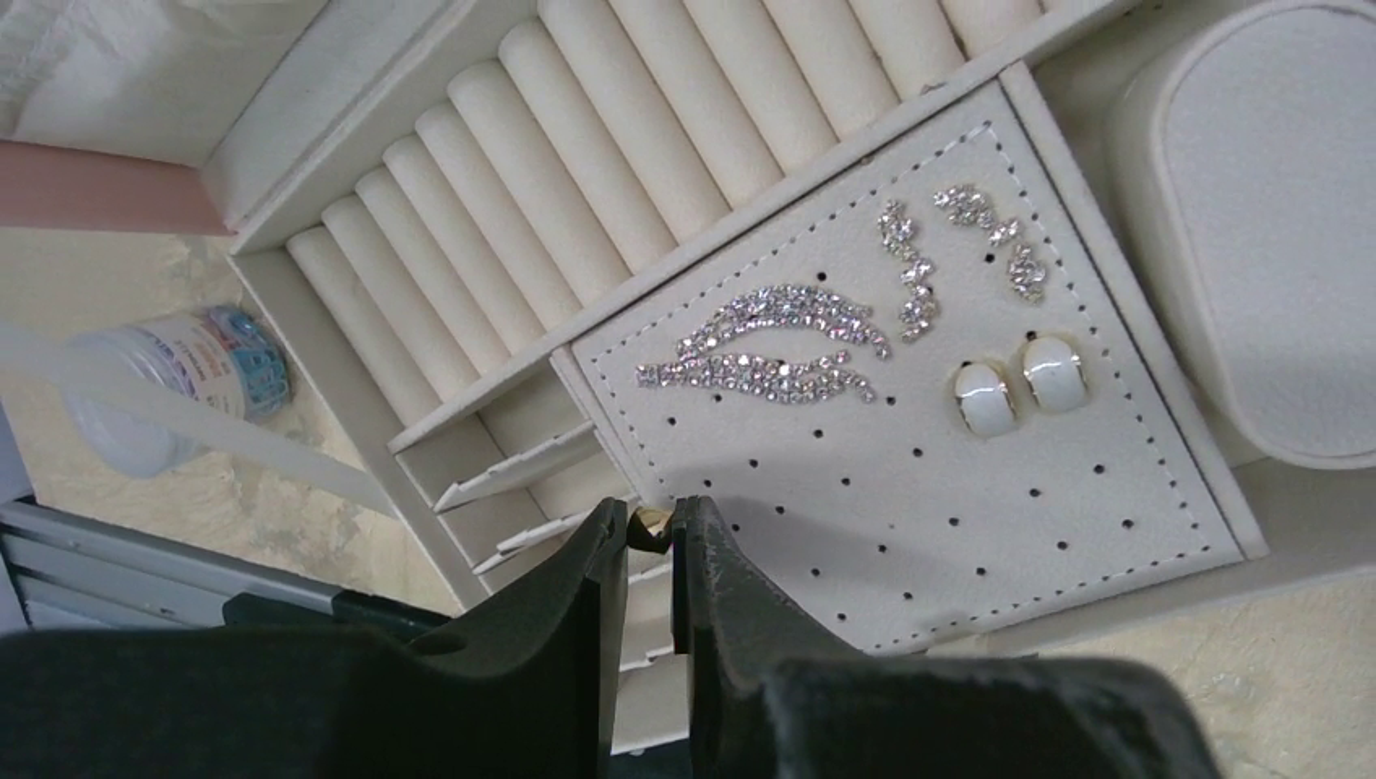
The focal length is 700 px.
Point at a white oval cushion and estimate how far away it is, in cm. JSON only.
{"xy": [1240, 130], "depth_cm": 10.0}
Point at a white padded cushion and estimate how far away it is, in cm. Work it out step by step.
Pixel: (690, 438)
Edges: (777, 218), (993, 627)
Apparent size = √((993 − 777)² + (627 − 218)²) = 463 px
Physical size ≈ 9.5 cm
Depth = focal length × physical size / apparent size = 700 × 9.5 / 463 = 14.4 cm
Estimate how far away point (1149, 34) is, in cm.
11.4
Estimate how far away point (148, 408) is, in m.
0.147
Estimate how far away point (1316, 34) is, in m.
0.094
